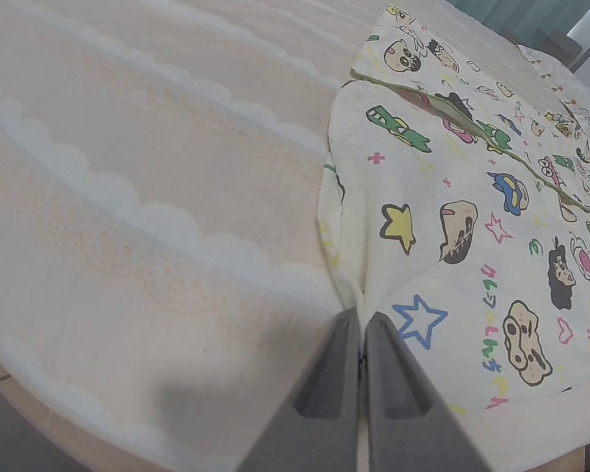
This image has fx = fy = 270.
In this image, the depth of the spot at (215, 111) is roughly 13.3 centimetres.
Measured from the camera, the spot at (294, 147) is 13.6 centimetres away.
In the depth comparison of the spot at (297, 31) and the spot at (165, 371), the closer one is the spot at (165, 371).
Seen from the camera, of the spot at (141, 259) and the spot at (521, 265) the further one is the spot at (521, 265).
